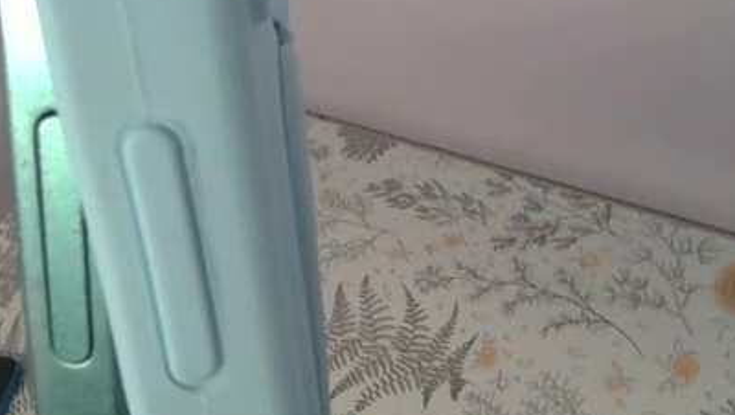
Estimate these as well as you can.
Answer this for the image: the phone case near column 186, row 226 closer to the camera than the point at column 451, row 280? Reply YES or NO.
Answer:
YES.
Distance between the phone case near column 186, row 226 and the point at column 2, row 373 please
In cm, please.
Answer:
About 64.1 cm.
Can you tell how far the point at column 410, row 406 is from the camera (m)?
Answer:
About 0.508 m.
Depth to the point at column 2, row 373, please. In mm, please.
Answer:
About 608 mm.
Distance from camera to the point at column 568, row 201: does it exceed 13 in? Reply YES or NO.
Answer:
YES.
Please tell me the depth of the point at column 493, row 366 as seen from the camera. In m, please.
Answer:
About 0.511 m.
